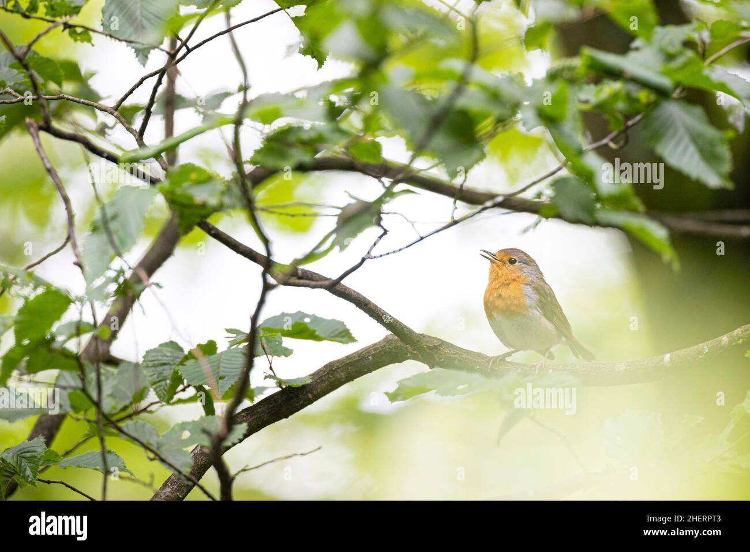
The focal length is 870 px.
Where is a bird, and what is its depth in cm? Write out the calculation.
Pixel: (525, 308)
Opposite edges: (484, 249), (588, 360)
Size in the image = sqrt((588 - 484)**2 + (360 - 249)**2) = 152 px
Real size ~ 12.5 cm
Distance from the camera = focal length * real size / size in the image = 870 * 12.5 / 152 = 71.5 cm
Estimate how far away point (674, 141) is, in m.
0.366
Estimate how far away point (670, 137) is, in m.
0.367
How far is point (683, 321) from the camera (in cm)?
72.1
